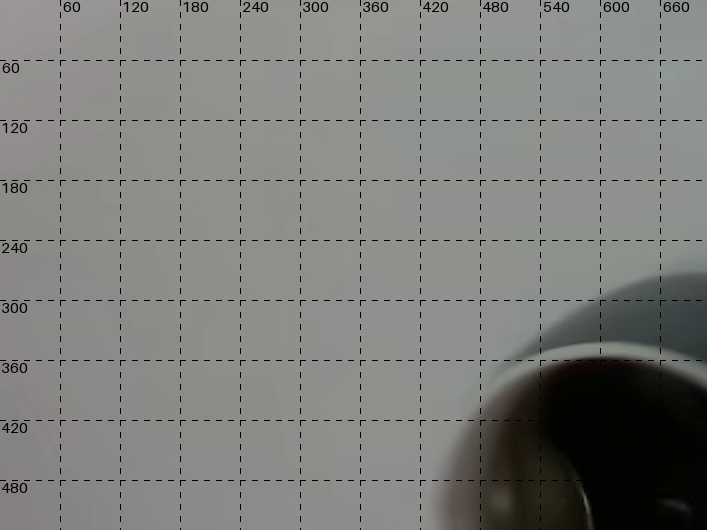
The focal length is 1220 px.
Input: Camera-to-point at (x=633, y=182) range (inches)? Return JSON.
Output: {"result_in": 11.5}
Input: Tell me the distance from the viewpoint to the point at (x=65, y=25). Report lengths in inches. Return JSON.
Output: {"result_in": 14.4}
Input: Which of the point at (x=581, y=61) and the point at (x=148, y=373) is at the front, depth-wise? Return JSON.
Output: {"result": "point at (x=581, y=61)"}
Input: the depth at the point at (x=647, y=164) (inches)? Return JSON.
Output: {"result_in": 11.4}
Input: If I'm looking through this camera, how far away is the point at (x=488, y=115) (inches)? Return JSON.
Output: {"result_in": 12.1}
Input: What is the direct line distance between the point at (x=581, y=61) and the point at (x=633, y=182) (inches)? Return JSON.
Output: {"result_in": 1.2}
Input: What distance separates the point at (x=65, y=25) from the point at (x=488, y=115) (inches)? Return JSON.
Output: {"result_in": 5.4}
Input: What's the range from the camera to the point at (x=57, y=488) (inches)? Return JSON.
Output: {"result_in": 15.4}
